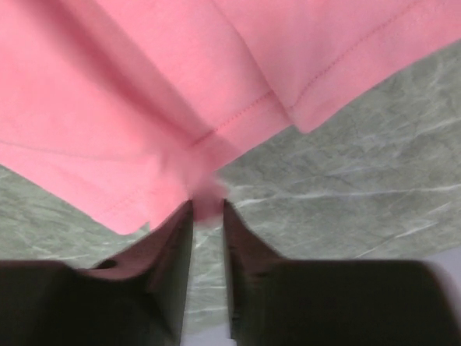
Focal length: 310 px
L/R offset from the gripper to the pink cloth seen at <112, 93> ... left by 4.1 cm
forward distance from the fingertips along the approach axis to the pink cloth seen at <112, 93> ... 2.9 cm
